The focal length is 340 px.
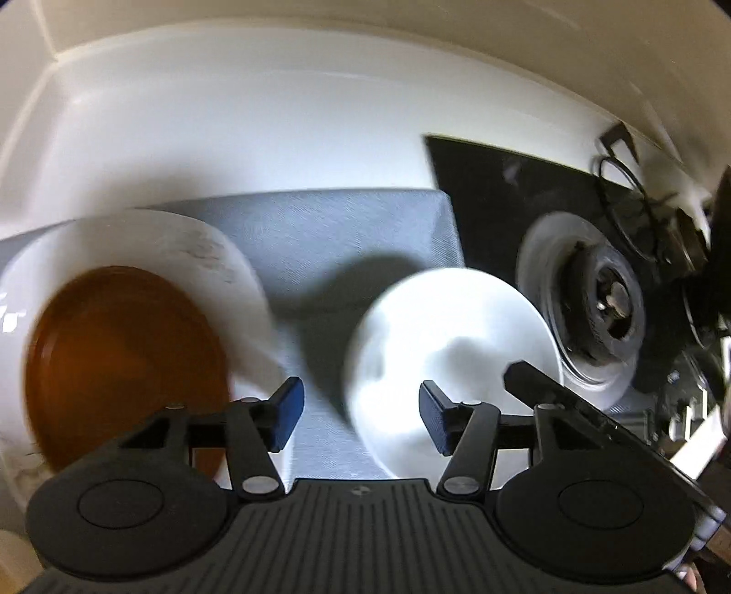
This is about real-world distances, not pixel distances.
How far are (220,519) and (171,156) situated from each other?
0.277 meters

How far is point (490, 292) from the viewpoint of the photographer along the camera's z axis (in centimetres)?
21.8

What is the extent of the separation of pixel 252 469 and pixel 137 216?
0.173 meters

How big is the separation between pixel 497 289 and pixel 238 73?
0.303m

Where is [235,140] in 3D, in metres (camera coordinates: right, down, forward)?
(-0.105, -0.137, 0.246)

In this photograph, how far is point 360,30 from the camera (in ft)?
0.789

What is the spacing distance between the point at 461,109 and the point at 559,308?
9.16 inches

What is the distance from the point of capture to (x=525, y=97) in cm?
32.1

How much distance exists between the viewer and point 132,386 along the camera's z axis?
171 mm

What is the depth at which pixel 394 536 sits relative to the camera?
0.153 ft

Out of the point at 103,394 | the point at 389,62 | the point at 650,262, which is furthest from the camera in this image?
the point at 650,262

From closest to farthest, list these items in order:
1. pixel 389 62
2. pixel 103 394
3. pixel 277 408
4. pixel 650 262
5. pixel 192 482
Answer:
pixel 192 482, pixel 277 408, pixel 103 394, pixel 389 62, pixel 650 262

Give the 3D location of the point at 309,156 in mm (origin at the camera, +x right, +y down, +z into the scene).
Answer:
(-42, -122, 259)

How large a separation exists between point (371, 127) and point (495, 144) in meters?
0.141

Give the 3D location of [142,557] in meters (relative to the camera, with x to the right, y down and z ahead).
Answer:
(-0.035, 0.040, 0.034)

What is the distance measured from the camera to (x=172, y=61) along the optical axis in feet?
0.722

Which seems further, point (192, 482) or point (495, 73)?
point (495, 73)

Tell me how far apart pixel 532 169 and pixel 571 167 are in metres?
0.087

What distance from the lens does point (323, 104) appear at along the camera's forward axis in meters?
0.274

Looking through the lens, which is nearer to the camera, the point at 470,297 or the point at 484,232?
the point at 470,297

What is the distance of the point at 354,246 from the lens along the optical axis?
24.5 centimetres

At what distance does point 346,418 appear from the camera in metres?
0.218
